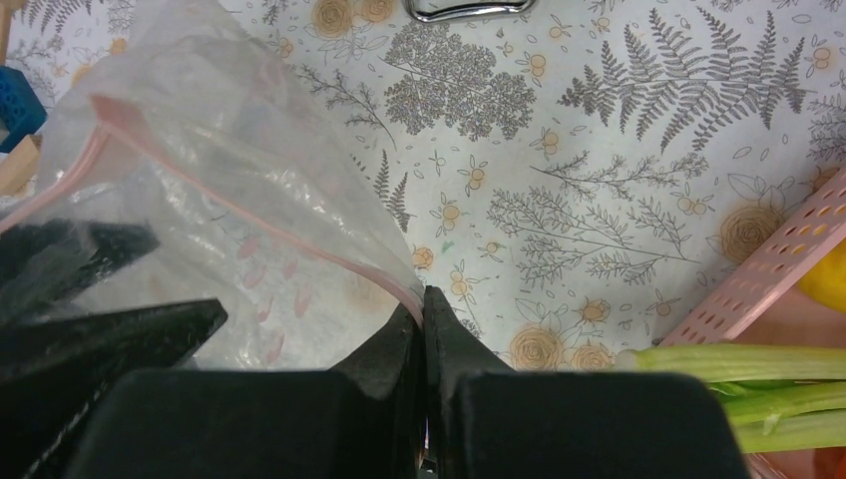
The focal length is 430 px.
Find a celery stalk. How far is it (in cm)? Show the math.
Position in the image: (720, 363)
Edge pixels: (730, 344), (730, 380)
Size in the image = 380 - 344 = 36 px
Physical size ≈ 1.8 cm
Distance from the camera = focal length × physical size / size in the image = 430 × 1.8 / 36 = 21.5 cm
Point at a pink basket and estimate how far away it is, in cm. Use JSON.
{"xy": [735, 316], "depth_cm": 24.1}
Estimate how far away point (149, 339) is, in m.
0.149
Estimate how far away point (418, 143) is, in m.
0.352
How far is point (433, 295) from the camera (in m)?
0.131
